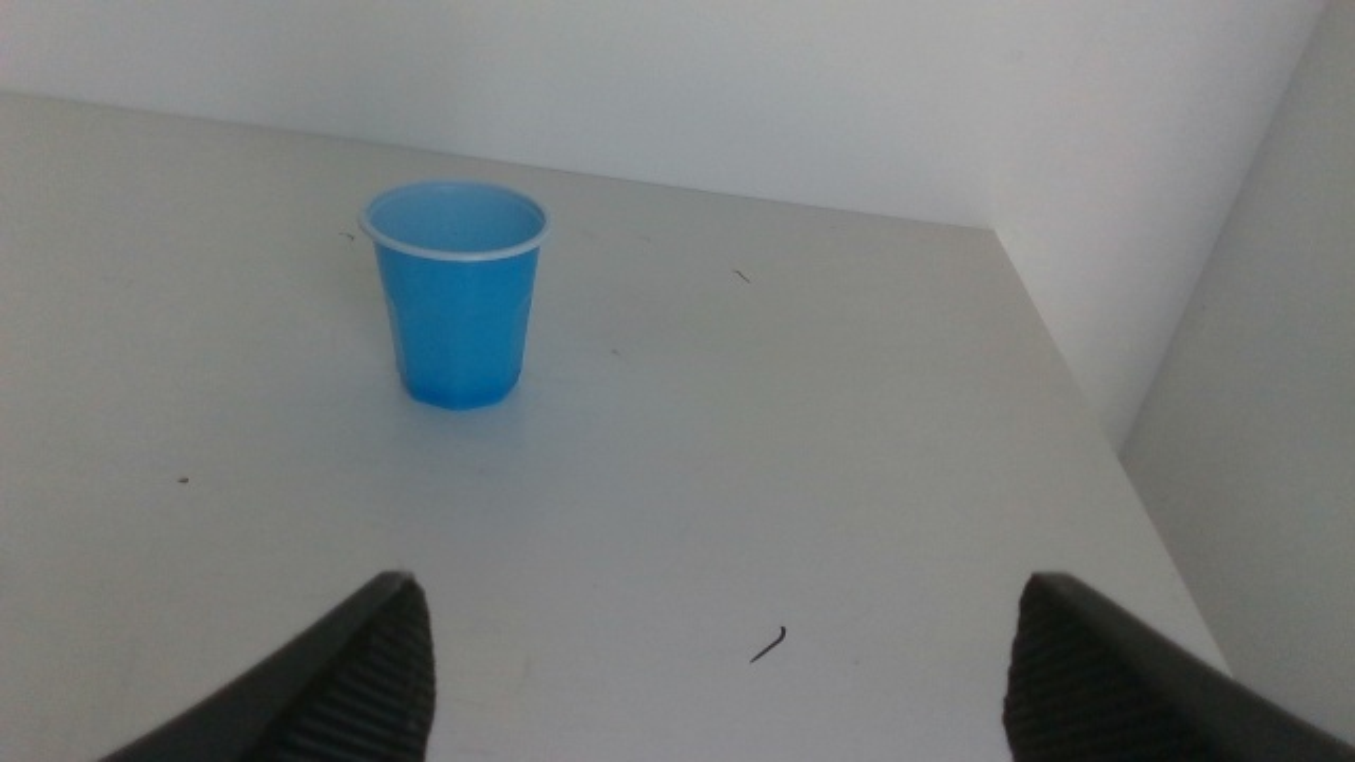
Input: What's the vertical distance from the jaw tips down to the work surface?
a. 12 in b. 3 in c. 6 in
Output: c. 6 in
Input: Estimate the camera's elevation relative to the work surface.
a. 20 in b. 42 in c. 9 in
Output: c. 9 in
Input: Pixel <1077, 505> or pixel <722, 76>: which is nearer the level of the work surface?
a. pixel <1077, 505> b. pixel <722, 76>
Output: a. pixel <1077, 505>
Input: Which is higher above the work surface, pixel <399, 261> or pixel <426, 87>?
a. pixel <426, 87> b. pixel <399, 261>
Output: b. pixel <399, 261>
